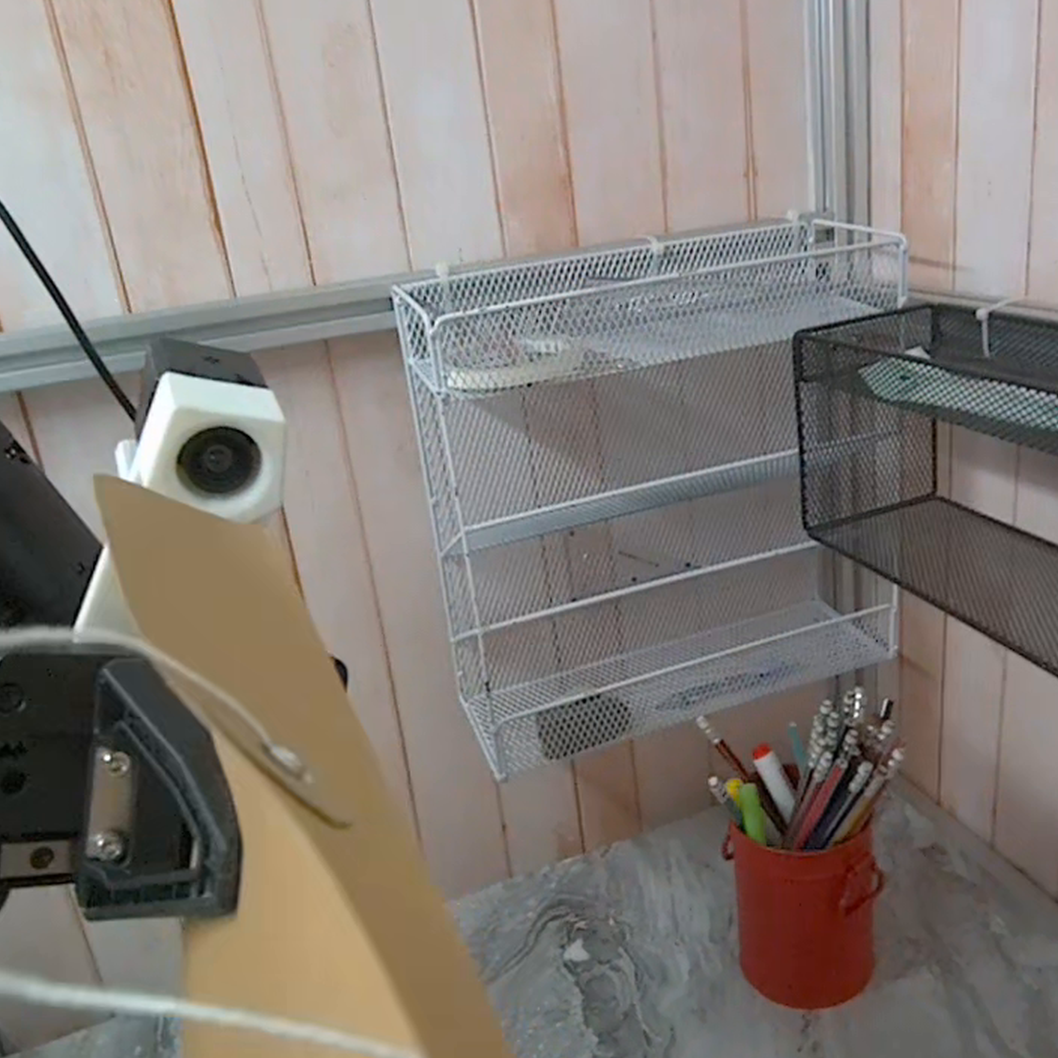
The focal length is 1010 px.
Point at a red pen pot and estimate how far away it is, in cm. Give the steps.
Location: (800, 894)
Edges: (802, 853), (811, 1009)
Size in the image = √((811 - 802)² + (1009 - 853)²) = 156 px
Actual size ≈ 10.5 cm
Depth = focal length × actual size / size in the image = 1010 × 10.5 / 156 = 68.0 cm
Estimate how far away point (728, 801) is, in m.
0.646
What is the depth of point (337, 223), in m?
0.686
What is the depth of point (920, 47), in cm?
71.0
